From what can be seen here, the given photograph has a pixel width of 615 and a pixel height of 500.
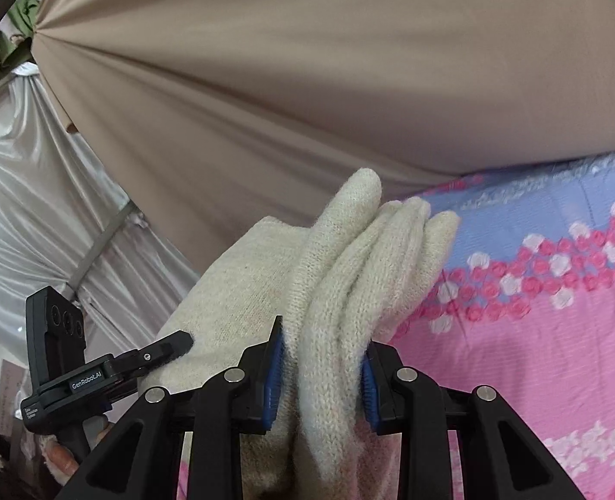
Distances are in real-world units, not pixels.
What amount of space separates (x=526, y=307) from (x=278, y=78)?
0.515m

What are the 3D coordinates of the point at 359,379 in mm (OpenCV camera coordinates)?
(18, 47, 87)

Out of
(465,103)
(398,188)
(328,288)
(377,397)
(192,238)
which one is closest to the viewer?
(377,397)

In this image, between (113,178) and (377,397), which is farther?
(113,178)

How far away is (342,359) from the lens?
90 mm

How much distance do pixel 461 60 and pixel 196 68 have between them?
17.57 inches

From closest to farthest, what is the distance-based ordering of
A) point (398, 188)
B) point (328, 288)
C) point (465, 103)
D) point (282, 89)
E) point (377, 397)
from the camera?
1. point (377, 397)
2. point (328, 288)
3. point (465, 103)
4. point (282, 89)
5. point (398, 188)

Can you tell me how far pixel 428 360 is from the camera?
12.78 inches

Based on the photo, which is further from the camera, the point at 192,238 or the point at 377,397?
the point at 192,238

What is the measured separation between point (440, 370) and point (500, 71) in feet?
1.424

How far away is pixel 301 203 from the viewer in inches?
26.31

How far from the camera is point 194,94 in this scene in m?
0.448

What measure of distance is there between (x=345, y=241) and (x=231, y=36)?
0.423 m

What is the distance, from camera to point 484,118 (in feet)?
1.005

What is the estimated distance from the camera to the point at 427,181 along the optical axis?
51.2cm

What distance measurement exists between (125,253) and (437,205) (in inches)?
32.48

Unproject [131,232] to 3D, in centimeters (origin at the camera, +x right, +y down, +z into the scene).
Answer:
(-52.3, -5.2, 66.6)

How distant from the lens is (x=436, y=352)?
32.5cm

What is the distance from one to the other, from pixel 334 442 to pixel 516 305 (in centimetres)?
34.7

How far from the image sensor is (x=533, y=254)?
301mm

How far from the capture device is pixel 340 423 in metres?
0.079

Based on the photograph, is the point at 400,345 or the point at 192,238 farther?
the point at 192,238

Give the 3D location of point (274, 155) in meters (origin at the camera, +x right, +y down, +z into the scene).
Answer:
(-0.074, -0.210, 0.569)
